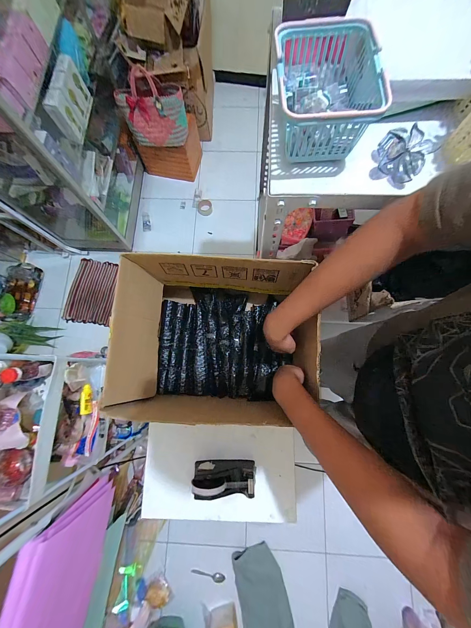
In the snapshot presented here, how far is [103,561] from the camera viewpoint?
1003 millimetres

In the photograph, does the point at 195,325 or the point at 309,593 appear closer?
the point at 195,325

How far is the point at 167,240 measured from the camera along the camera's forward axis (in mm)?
1539

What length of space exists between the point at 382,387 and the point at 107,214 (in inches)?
57.01

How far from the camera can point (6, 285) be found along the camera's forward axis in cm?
141.4

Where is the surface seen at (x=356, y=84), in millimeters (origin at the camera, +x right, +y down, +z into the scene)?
(173, -327, 335)

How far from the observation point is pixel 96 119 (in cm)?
123.3

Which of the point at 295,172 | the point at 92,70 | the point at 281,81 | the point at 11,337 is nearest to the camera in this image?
the point at 281,81

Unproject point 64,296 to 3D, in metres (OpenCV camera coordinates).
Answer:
(-1.072, -0.110, 1.471)

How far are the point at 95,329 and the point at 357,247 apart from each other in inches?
58.65

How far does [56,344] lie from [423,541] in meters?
1.71

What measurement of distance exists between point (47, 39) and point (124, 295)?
99.1 cm

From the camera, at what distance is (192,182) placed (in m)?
1.53

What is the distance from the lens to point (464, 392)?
0.963 ft

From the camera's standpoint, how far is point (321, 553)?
114.4 centimetres

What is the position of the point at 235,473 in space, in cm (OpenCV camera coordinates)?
(0.0, 39.5, 58.1)

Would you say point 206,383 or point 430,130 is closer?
point 430,130

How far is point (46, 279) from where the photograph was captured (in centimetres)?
148.0

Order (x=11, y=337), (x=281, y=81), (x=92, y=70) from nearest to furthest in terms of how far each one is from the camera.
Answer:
(x=281, y=81)
(x=92, y=70)
(x=11, y=337)

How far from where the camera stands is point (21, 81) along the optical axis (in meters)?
0.70

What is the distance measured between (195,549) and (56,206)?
1813mm

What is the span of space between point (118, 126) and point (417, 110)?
1.48 m

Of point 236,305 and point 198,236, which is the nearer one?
point 236,305
